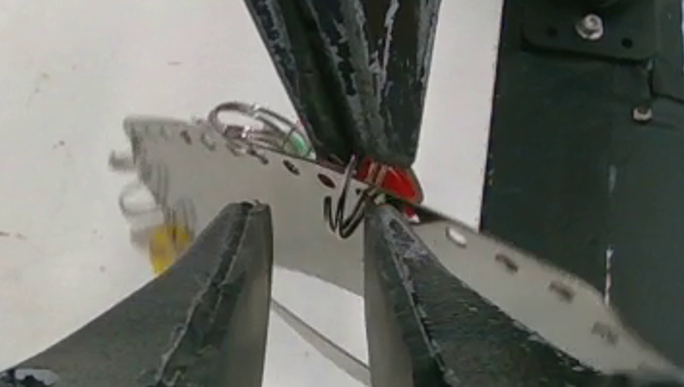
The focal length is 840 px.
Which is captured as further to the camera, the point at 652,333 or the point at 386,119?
the point at 652,333

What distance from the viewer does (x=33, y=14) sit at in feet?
1.400

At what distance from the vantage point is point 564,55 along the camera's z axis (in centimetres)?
42.7

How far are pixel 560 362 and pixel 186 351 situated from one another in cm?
3.6

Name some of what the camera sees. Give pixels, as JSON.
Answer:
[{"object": "perforated keyring band", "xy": [500, 269]}]

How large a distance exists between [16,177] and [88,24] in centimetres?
8.9

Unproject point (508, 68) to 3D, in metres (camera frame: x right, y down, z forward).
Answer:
(0.084, -0.064, 0.425)

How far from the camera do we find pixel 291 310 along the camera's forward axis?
37.5cm

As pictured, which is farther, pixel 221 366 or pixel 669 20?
pixel 669 20

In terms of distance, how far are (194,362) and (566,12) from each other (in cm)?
39.3

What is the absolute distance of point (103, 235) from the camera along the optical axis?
0.385m

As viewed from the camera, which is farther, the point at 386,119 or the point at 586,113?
the point at 586,113

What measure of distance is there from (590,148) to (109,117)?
0.234m

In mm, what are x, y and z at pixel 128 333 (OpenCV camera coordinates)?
(-22, 14, 88)

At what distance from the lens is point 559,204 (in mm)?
399

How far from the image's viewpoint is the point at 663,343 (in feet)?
1.230

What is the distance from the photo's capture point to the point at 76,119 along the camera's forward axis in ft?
1.331

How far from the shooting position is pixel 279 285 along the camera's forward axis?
0.379 meters
